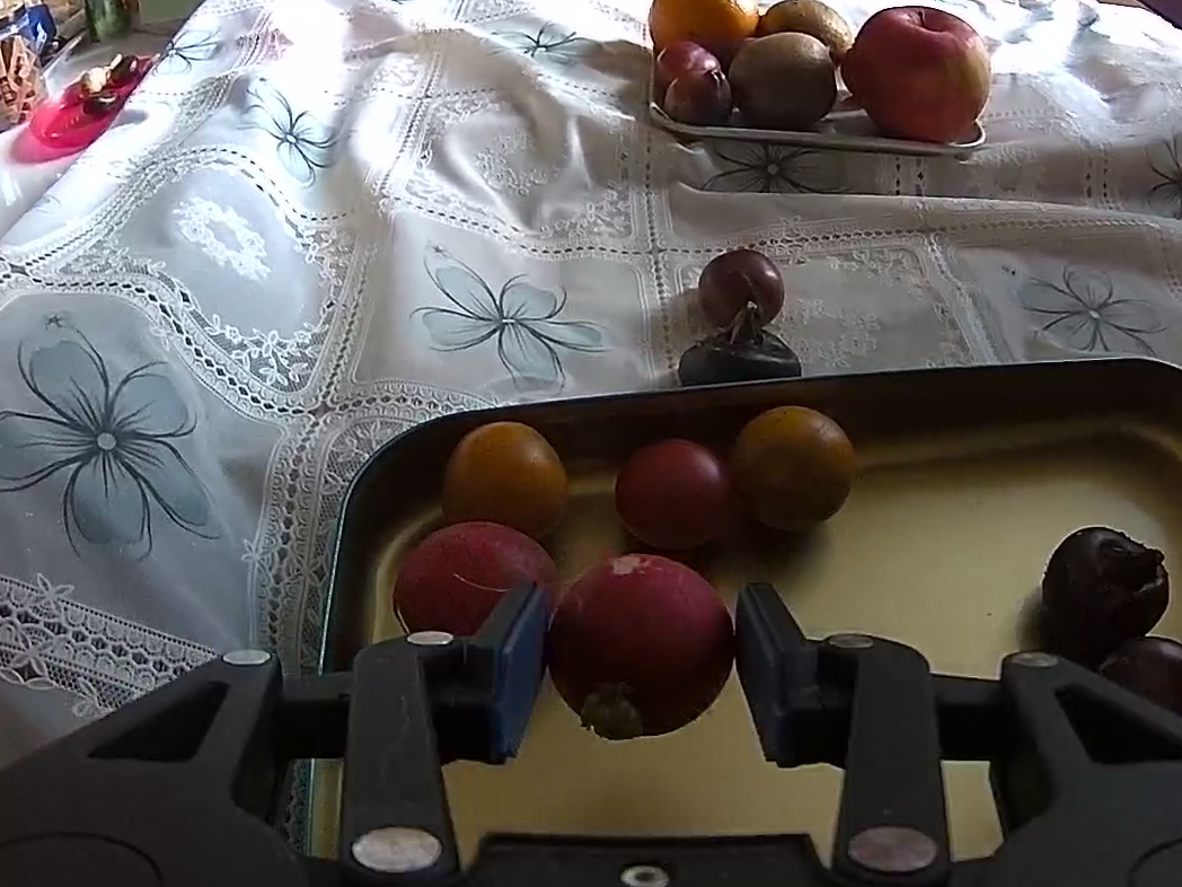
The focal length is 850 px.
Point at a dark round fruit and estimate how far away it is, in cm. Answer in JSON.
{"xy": [1105, 588], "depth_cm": 22.1}
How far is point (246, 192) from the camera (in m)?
0.331
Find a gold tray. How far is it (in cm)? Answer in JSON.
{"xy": [980, 466], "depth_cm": 28.4}
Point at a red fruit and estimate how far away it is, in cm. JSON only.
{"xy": [642, 634], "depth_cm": 13.8}
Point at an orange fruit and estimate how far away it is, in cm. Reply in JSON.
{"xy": [504, 476], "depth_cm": 24.0}
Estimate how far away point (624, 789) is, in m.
0.201
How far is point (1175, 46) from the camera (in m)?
0.621
